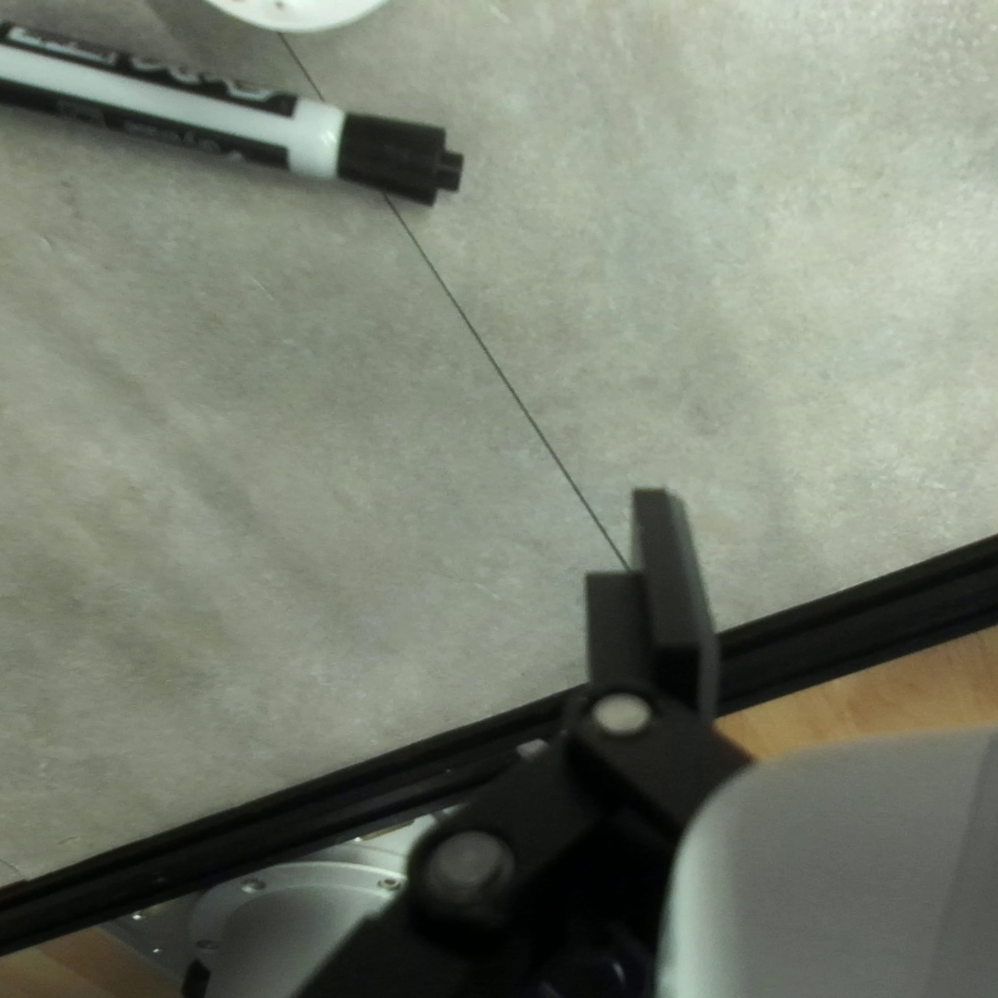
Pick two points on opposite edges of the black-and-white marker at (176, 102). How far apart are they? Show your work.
True size ~ 1.6 cm
Edge pixels: (166, 143), (184, 70)
Size in the image = sqrt((184 - 166)**2 + (143 - 70)**2) = 75 px
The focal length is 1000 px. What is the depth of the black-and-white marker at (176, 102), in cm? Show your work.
Depth = focal length * true size / size in the image = 1000 * 1.6 / 75 = 21.3 cm
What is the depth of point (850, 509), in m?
0.308
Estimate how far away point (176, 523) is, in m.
0.307
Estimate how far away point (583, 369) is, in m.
0.276
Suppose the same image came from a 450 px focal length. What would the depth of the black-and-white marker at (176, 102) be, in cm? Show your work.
Depth = focal length * true size / size in the image = 450 * 1.6 / 75 = 9.6 cm
